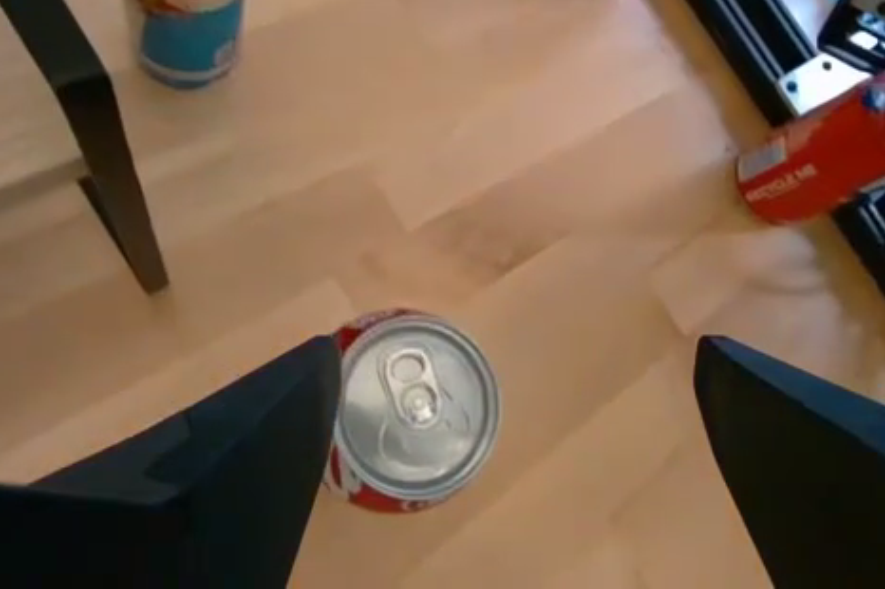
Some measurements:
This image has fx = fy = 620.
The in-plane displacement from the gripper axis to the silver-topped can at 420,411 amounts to 2 centimeters left and 4 centimeters down.
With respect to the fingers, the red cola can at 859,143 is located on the right.
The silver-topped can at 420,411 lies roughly 6 centimeters from the fingertips.
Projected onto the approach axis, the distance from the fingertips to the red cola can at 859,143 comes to 22 centimeters.
